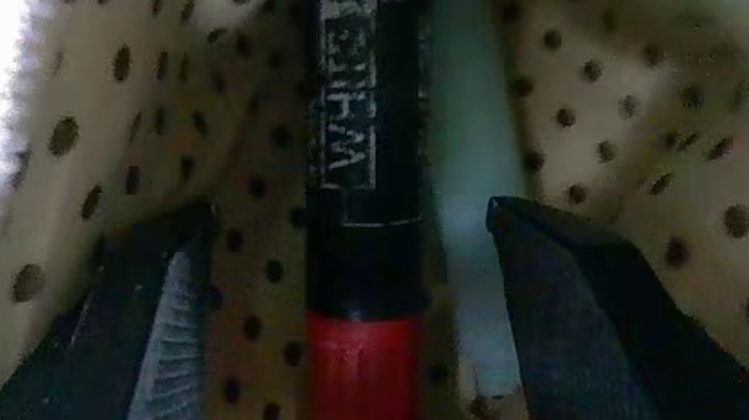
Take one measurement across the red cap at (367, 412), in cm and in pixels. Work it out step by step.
Actual size ≈ 1.7 cm
Edge pixels: (310, 412), (415, 412)
Size in the image = 415 - 310 = 105 px
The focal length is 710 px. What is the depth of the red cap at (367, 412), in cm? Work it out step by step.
Depth = focal length · actual size / size in the image = 710 · 1.7 / 105 = 11.5 cm
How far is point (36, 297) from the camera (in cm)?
6.9
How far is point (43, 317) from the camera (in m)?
0.070
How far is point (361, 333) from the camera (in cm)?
11.2
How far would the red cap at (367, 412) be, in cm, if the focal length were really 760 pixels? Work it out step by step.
Depth = focal length · actual size / size in the image = 760 · 1.7 / 105 = 12.3 cm
